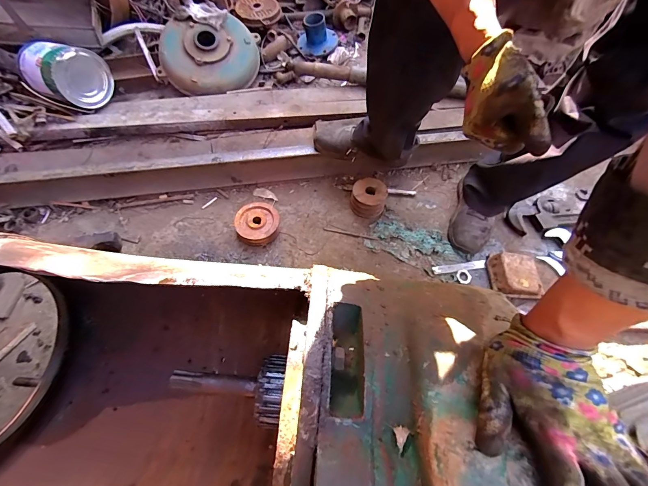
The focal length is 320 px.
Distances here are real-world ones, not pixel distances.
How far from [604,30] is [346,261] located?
0.64 meters

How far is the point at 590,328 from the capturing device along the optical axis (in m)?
0.27

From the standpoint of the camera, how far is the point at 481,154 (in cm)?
99.0

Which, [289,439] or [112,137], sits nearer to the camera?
[289,439]

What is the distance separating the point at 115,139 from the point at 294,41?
72.8 cm

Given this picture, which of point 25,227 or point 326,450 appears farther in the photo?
point 25,227

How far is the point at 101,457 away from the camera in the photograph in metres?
0.56

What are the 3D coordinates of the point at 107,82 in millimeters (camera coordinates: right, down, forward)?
(-669, -496, 974)

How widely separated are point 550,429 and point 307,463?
21.3 cm

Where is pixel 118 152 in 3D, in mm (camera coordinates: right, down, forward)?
(-586, -259, 908)

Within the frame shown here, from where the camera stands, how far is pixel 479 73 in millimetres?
362

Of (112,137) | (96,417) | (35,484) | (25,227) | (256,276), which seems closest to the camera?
(256,276)

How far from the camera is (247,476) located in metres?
0.55

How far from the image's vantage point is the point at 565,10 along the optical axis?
104.7 centimetres

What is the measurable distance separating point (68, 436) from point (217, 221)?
52.3 cm

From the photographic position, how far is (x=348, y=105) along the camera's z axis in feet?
3.41

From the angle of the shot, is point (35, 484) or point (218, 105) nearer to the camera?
point (35, 484)

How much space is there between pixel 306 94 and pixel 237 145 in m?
0.32

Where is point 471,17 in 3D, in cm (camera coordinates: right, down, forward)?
(16.9, -26.0, 36.2)

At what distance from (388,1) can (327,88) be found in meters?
0.62

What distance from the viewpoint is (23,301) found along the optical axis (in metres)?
0.75

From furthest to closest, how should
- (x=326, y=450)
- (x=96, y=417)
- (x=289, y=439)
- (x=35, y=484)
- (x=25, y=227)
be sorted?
(x=25, y=227) > (x=96, y=417) > (x=35, y=484) > (x=289, y=439) > (x=326, y=450)

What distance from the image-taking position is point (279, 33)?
3.762 ft
